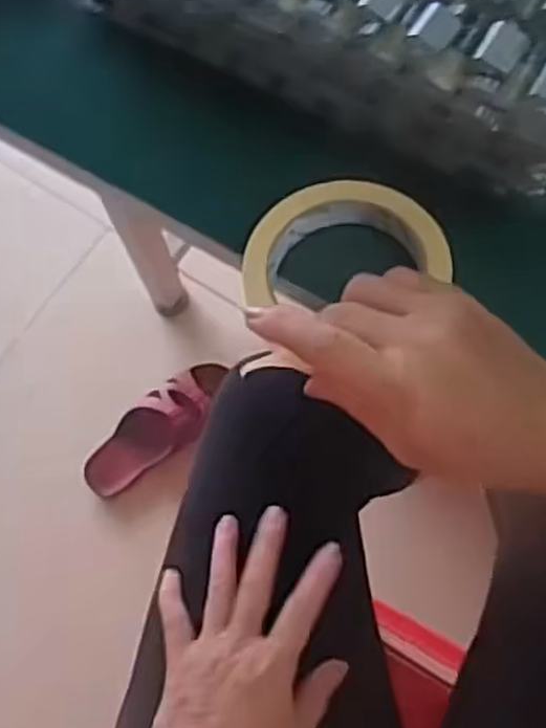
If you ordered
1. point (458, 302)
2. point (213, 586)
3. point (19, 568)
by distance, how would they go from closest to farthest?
point (458, 302) < point (213, 586) < point (19, 568)

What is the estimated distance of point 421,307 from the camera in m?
0.358

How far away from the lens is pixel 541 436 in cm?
35.3

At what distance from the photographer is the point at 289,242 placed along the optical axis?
43.2 centimetres

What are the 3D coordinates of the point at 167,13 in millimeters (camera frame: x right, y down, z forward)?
(-62, -204, 454)

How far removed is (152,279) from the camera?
1068mm

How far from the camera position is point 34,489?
1.155 metres

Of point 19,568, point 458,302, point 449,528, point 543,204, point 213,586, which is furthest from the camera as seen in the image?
point 19,568

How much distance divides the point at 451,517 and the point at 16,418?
23.40 inches

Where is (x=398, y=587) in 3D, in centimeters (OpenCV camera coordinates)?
(14.9, 25.4, 101.3)

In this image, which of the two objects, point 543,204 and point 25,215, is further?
point 25,215

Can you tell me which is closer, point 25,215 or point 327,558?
point 327,558

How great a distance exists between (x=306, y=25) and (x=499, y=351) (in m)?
0.185

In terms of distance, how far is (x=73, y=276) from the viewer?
46.00 inches

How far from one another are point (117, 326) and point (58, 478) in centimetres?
21.3

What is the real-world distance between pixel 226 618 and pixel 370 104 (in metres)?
0.316

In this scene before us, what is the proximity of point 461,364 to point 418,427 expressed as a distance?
0.107 ft

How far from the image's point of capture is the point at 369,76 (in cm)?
39.7

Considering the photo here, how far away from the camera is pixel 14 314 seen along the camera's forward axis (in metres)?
1.172

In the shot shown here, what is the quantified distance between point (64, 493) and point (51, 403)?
0.122 meters

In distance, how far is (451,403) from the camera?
1.131ft

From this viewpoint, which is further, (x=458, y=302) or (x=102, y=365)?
(x=102, y=365)

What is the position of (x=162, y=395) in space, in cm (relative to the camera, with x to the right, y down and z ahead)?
(-14.4, 3.7, 111.8)
